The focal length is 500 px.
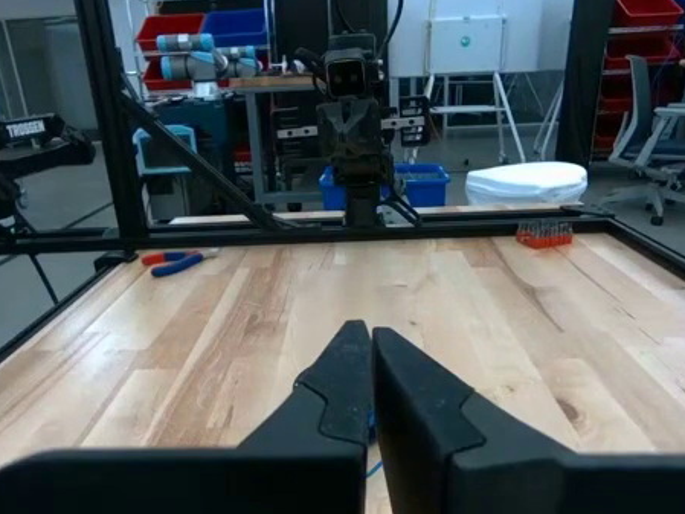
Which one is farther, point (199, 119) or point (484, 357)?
point (199, 119)

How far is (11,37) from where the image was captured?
446.3cm

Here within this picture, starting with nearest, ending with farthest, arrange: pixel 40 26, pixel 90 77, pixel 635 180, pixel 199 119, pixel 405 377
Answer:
pixel 405 377, pixel 90 77, pixel 199 119, pixel 635 180, pixel 40 26

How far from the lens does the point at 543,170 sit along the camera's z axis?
191.6 centimetres

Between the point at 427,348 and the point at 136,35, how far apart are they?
4728 mm

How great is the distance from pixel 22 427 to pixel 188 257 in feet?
1.181

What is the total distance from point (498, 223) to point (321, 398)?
0.729 m

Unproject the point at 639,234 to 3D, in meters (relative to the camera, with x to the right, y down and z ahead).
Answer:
(0.408, -0.031, 0.689)

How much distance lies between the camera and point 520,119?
17.199 ft

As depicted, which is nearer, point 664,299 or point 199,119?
point 664,299

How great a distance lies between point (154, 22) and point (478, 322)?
184.86 inches

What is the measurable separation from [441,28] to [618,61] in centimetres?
154.7

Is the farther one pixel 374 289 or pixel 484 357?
pixel 374 289

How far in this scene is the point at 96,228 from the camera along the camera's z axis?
82.2 centimetres

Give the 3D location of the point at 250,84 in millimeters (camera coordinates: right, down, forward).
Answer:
(-456, -854, 2432)

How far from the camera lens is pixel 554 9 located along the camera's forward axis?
4.663m

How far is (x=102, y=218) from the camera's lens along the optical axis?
3924 mm

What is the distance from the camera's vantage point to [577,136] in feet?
14.513

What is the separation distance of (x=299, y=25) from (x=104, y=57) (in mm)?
3936

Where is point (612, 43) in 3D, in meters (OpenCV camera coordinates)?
(2.283, -1.809, 4.246)

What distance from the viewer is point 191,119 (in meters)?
2.453

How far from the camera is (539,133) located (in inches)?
198.94

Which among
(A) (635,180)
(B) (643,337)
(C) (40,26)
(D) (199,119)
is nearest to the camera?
(B) (643,337)
